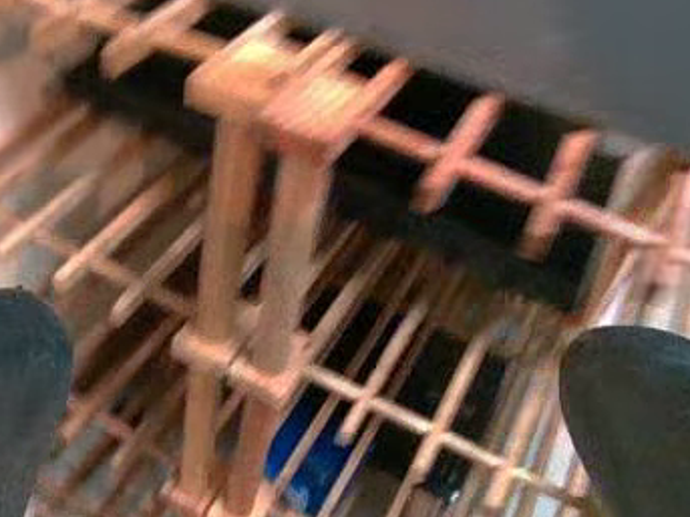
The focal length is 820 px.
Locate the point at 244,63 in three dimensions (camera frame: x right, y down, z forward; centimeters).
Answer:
(-4.7, -9.0, 38.0)

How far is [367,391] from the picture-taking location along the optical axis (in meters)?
0.513

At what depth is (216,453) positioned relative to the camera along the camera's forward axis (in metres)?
0.607

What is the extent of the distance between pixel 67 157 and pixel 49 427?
1.823 feet

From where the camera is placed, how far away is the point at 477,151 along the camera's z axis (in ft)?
1.460

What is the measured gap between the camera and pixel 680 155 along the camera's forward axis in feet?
1.255

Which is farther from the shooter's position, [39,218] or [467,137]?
[39,218]

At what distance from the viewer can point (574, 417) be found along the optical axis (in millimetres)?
104

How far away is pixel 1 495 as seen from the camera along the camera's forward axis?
0.076 m

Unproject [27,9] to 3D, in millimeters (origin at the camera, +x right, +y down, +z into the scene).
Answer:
(-168, -132, 420)

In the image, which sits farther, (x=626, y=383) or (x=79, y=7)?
(x=79, y=7)

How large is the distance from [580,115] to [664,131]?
0.036 m

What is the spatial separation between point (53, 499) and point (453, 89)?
63.4 cm

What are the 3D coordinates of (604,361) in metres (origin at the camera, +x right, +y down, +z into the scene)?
(0.030, 0.012, 0.099)

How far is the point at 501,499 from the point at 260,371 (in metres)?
0.168

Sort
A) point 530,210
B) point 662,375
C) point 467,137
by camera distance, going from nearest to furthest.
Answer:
point 662,375 < point 467,137 < point 530,210

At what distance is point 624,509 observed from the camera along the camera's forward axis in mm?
92

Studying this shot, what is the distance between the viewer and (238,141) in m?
0.389

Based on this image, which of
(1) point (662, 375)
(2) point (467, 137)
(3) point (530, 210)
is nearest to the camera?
(1) point (662, 375)

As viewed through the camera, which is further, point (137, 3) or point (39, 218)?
point (39, 218)

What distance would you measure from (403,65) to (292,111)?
0.242 feet

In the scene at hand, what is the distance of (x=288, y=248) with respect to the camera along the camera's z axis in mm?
405
